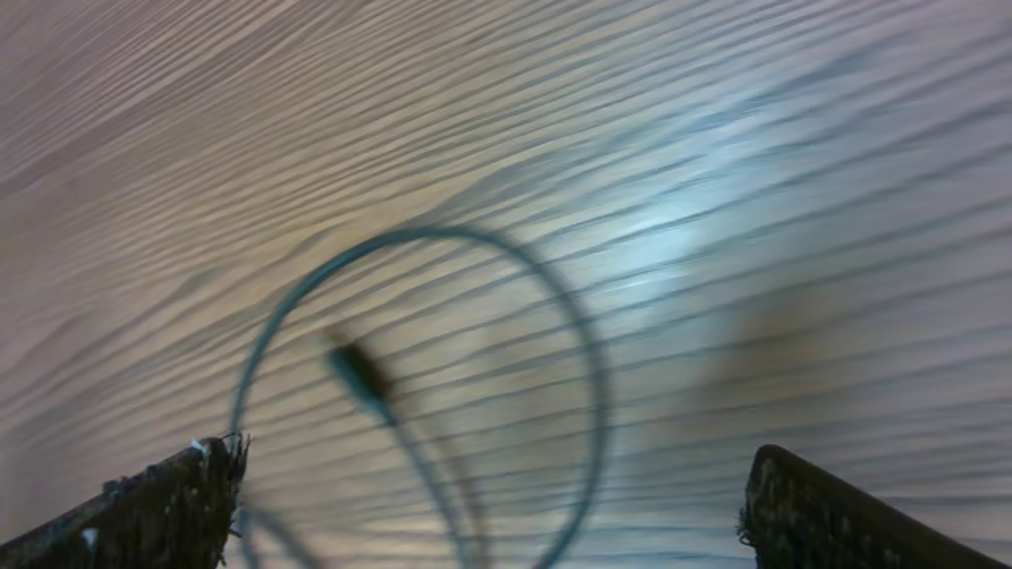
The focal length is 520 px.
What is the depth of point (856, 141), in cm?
14.0
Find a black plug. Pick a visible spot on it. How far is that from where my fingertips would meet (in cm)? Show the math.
Where the fingertips would meet: pixel (500, 470), depth ≈ 9.5 cm
Black plug: pixel (353, 365), depth ≈ 20.6 cm
Forward = object depth - fingertip depth = 20.6 - 9.5 = 11.1 cm
Right of the fingertips ≈ -5.9 cm
Down from the fingertips ≈ -0.1 cm
Straight-line distance = √(forward² + right² + down²) = √(11.1² + (-5.9)² + (-0.1)²) = 12.6 cm
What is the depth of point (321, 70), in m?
0.212
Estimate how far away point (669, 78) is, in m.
0.159
